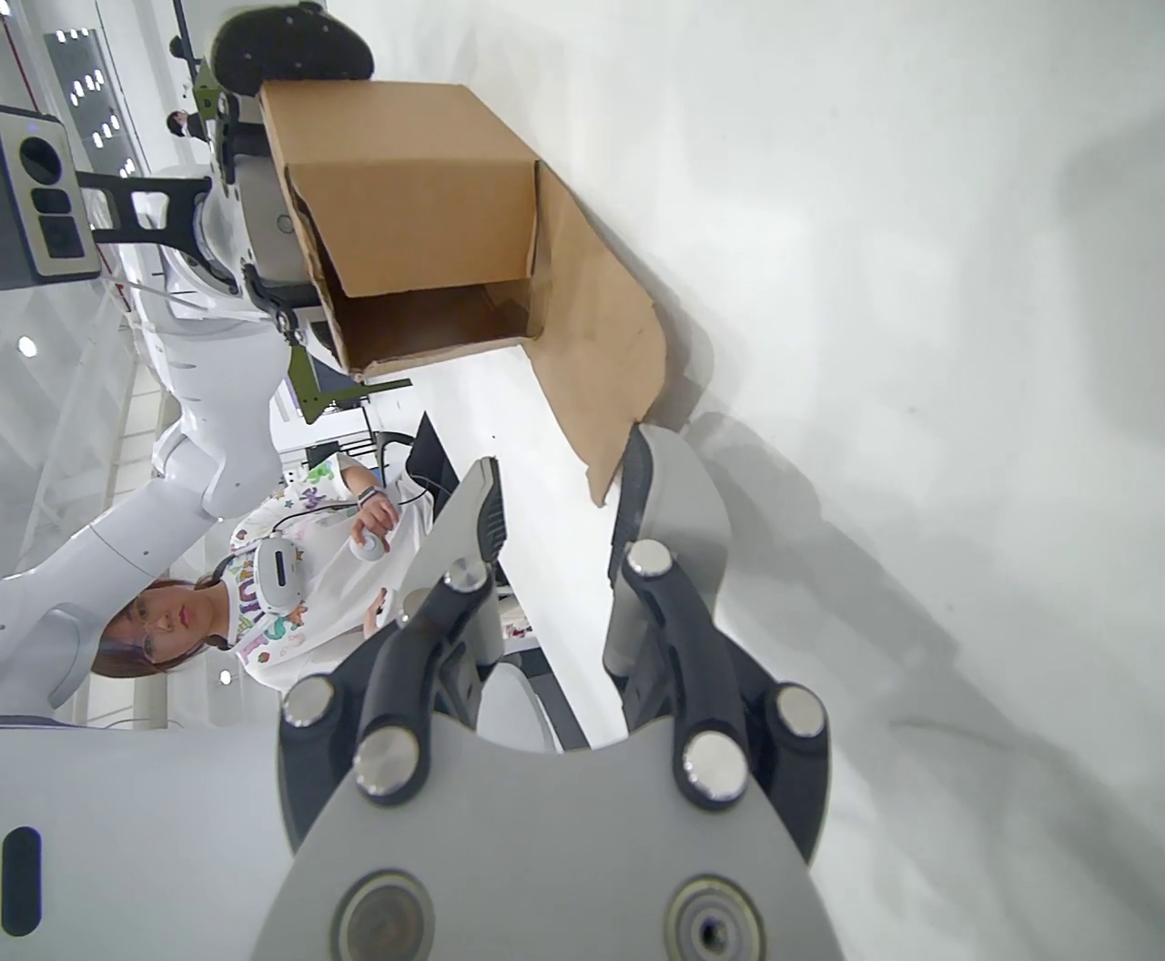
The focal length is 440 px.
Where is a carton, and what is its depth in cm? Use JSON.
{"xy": [442, 241], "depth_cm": 14.3}
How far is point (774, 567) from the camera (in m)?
0.10
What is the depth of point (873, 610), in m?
0.08
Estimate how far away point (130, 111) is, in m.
3.67
